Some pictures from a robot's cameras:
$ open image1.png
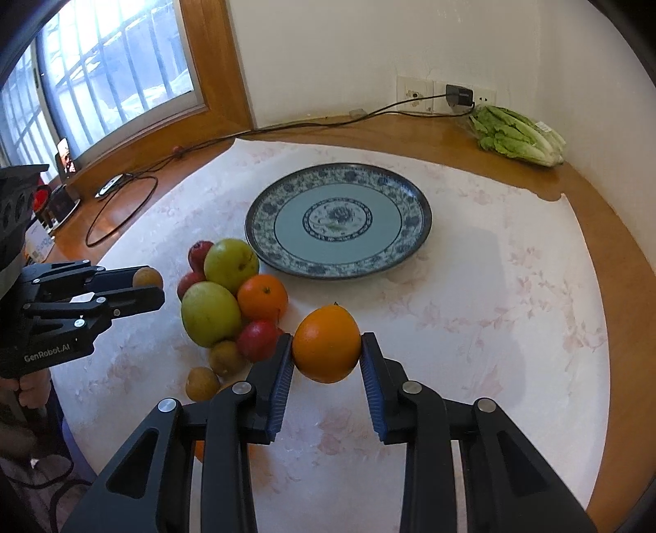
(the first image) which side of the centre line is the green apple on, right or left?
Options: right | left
left
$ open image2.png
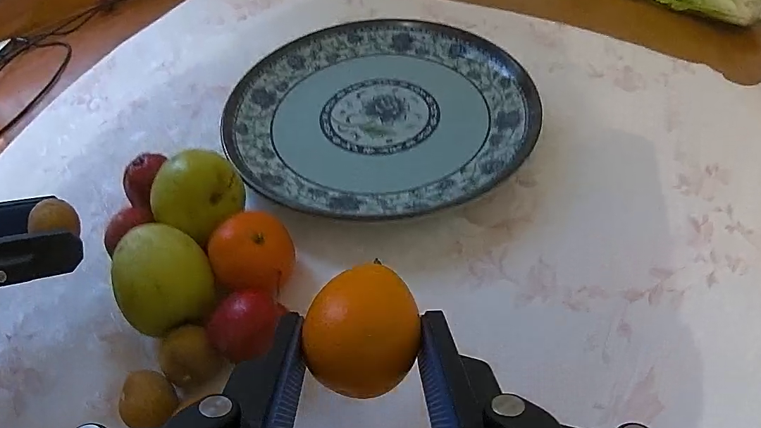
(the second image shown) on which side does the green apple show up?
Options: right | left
left
